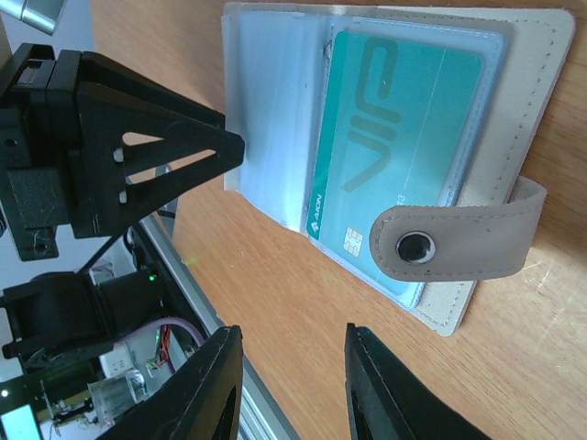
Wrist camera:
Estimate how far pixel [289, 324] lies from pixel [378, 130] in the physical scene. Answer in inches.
5.7
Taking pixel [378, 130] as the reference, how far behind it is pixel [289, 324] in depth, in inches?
4.0
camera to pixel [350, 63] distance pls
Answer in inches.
5.0
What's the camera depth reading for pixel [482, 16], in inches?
3.9
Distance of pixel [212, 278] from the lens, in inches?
12.4
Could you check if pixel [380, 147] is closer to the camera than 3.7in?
no
